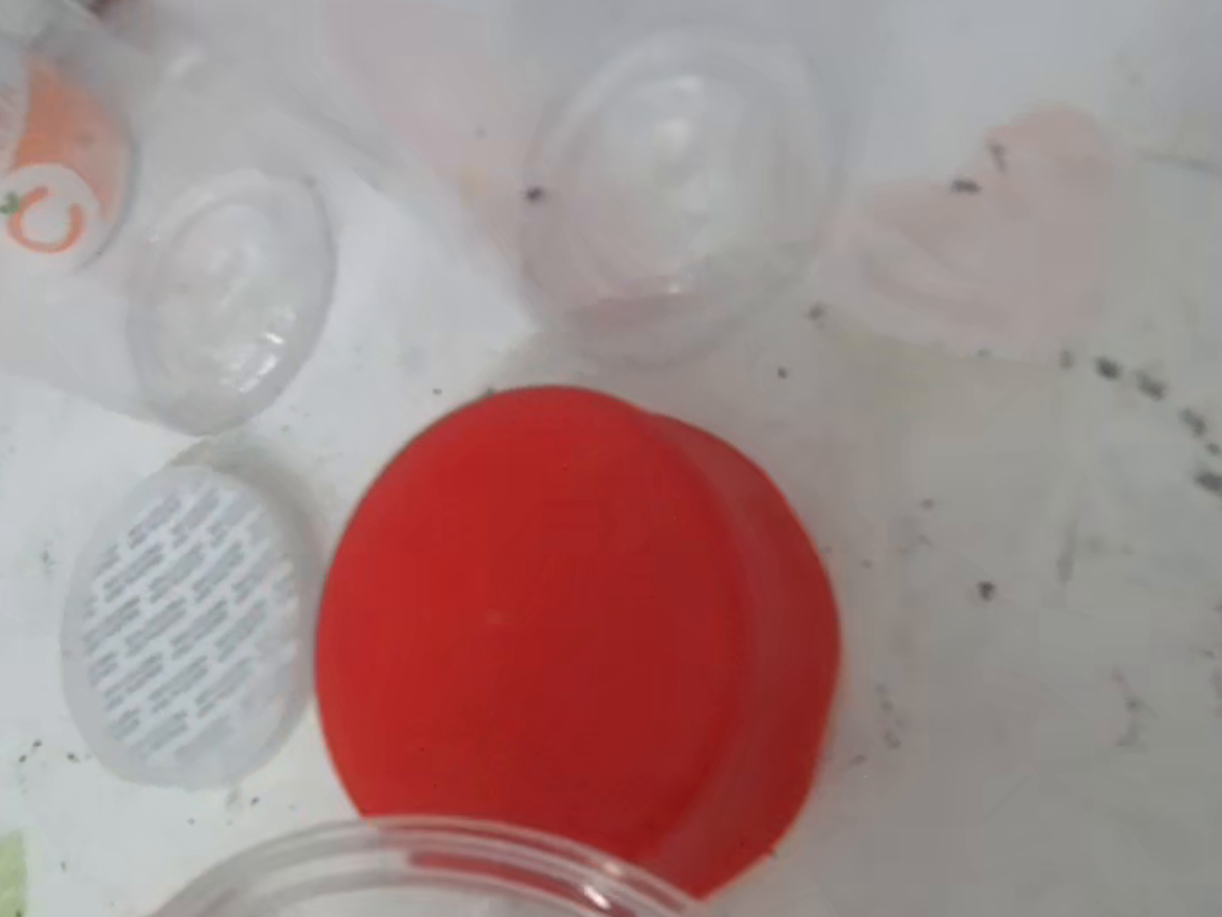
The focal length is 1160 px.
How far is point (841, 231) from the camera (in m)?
0.17
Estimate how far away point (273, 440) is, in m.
0.22
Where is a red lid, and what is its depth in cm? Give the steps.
Pixel: (573, 630)
Edges: (332, 568), (831, 689)
Apparent size = √((831 − 332)² + (689 − 568)²) = 513 px
True size ≈ 7.0 cm
Depth = focal length × true size ÷ apparent size = 1160 × 7.0 ÷ 513 = 15.8 cm
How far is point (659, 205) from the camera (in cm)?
18.2
